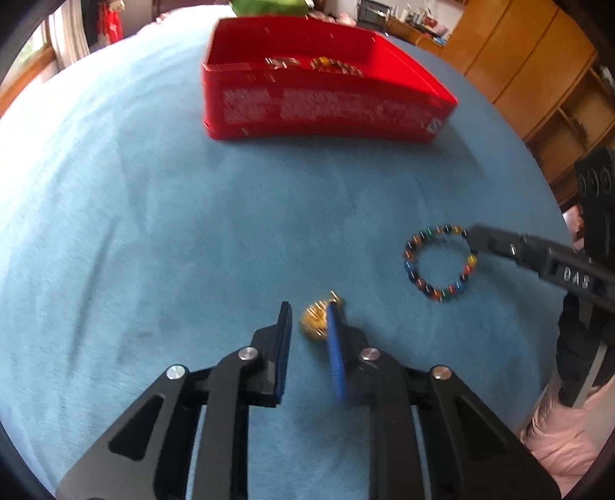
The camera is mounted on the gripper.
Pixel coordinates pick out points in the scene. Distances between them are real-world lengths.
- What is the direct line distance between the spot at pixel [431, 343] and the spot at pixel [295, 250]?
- Somewhere around 119 millimeters.
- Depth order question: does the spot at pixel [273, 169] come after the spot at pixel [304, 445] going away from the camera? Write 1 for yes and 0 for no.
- 1
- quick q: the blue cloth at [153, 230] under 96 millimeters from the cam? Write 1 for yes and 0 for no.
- 0
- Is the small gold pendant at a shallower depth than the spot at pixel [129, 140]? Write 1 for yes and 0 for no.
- 1
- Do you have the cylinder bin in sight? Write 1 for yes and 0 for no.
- 0
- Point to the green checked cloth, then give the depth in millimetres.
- This image doesn't seem to have a green checked cloth in it.
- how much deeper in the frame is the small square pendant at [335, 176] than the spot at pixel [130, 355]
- This photo doesn't show any small square pendant.
